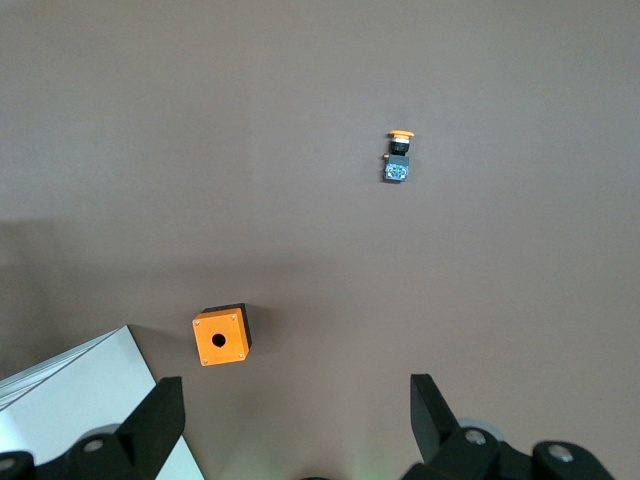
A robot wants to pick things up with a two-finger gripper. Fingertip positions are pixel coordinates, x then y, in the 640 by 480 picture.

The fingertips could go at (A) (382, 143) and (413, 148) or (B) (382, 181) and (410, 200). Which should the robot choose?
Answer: A

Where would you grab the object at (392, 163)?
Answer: [[379, 155], [412, 159]]

